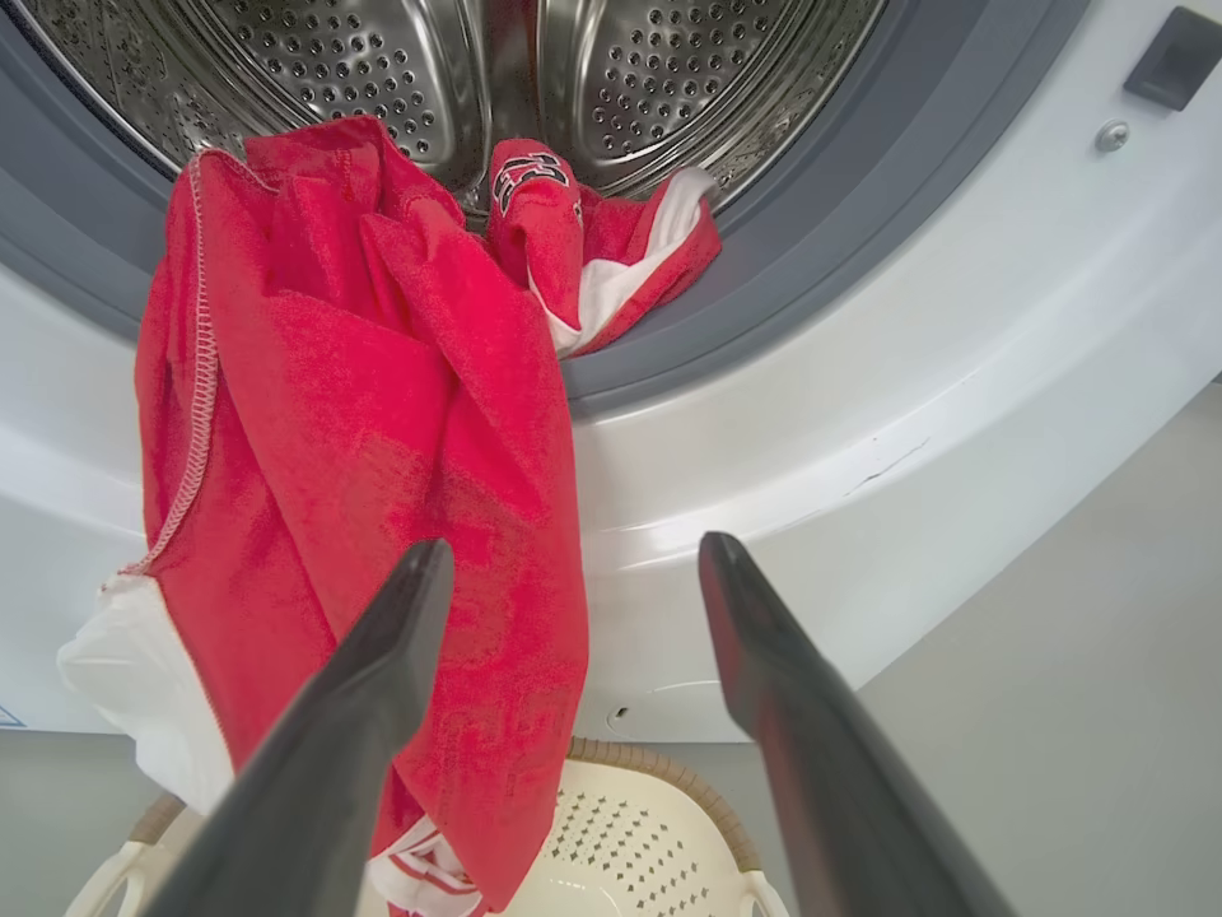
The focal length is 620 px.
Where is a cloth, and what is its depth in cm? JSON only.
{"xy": [355, 335], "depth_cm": 17.5}
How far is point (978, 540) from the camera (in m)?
0.293
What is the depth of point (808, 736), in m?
0.067
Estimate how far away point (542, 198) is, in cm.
19.8
